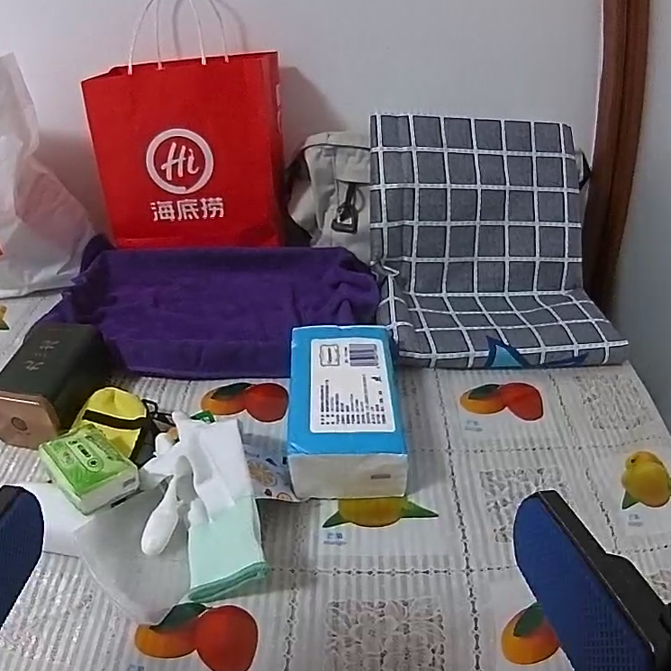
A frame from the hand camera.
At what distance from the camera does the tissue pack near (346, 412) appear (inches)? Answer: Approx. 16.5 inches.
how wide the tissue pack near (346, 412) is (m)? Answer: Approx. 0.089 meters.
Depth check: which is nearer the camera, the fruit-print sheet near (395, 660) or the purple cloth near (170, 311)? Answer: The fruit-print sheet.
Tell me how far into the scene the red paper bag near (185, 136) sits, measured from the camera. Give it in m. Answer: Approx. 0.635 meters.
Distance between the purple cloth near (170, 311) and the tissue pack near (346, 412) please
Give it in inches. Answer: Approx. 12.2 inches.
